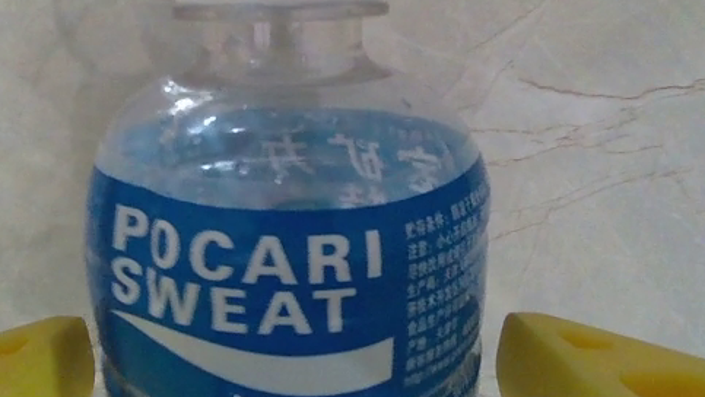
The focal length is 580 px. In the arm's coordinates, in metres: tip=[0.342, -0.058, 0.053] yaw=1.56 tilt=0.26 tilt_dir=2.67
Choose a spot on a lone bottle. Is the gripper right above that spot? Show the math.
Lone bottle: at (285, 260)
Spot straight below the gripper: (294, 345)
Error right in the picture ≈ -0.003 m
Error up in the picture ≈ 0.024 m
Picture right, in the arm's axes = (cos(yaw), sin(yaw)) = (cos(1.56), sin(1.56)) = (0.011, 1.000)
Picture up, in the arm's axes = (-sin(yaw), cos(yaw)) = (-1.000, 0.011)
Move = error right * picture right + error up * picture up = -0.003 * (0.011, 1.000) + 0.024 * (-1.000, 0.011) = (-0.024, -0.003) m
New position = tip + move = (0.342, -0.058) + (-0.024, -0.003) = (0.318, -0.061) m
Length of the move = sqrt((-0.024)^2 + (-0.003)^2) = 0.024 m
Lined up (within 0.02 m)? 0.024 >= 0.02, so no
